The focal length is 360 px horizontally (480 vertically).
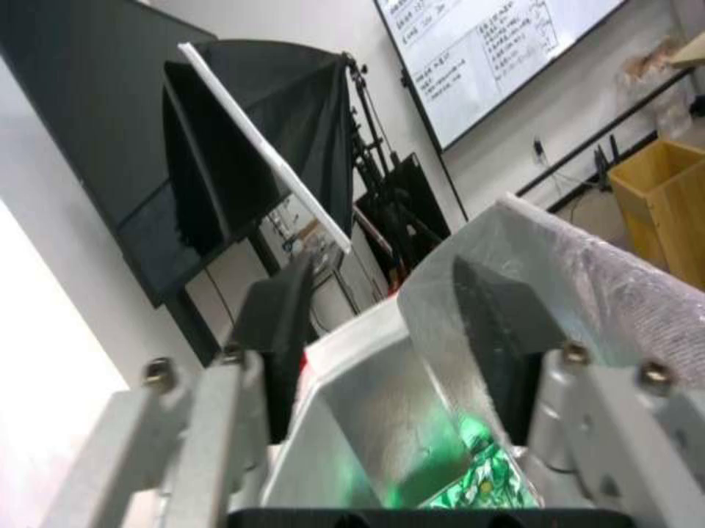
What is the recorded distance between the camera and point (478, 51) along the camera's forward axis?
2.133 m

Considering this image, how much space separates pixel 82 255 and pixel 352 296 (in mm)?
1338

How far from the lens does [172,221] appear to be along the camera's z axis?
2.573ft

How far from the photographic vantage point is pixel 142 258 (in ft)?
2.237

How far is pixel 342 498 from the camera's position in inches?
12.29

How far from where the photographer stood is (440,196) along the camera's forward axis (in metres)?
2.643

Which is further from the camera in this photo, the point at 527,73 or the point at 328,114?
the point at 527,73

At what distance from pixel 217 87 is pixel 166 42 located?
0.170m

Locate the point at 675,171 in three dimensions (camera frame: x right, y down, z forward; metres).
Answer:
(1.392, -0.318, 1.551)

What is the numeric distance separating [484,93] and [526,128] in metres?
0.580

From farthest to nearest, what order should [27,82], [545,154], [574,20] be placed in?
[545,154] → [574,20] → [27,82]

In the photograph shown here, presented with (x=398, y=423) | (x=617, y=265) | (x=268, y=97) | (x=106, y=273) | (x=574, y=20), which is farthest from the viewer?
(x=574, y=20)

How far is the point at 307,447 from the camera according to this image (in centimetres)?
29.2

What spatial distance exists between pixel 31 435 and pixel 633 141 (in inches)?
131.93

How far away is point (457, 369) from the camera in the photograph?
0.956 feet

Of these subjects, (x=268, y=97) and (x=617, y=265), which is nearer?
(x=617, y=265)

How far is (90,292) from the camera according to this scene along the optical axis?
30.09 inches

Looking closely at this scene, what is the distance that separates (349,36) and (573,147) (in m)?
1.716

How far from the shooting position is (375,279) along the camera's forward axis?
259.4 centimetres

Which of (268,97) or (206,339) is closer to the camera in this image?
(206,339)

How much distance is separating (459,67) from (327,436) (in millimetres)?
2208

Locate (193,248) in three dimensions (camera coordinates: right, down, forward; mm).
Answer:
(-364, -33, 804)

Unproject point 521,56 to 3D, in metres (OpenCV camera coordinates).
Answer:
(0.999, -0.955, 2.132)
